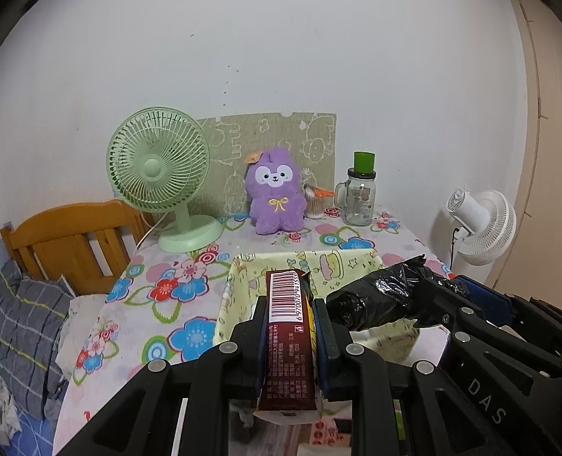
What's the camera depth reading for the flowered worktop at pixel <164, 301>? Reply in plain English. I'd say 358 mm.
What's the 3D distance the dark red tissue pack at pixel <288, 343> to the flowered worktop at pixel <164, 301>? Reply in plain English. I get 354 mm.
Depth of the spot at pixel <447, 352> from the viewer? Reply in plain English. The depth is 59 mm.
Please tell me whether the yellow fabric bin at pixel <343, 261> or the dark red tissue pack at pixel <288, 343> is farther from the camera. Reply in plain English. My answer is the yellow fabric bin.
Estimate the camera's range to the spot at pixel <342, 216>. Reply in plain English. Roughly 636 mm.
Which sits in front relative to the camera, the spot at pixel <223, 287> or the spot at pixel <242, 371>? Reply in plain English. The closer one is the spot at pixel <242, 371>.
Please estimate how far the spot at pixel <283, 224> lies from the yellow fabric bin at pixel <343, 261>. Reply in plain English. That's roughly 262 mm.
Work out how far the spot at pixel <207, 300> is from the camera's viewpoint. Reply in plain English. Roughly 365 mm.
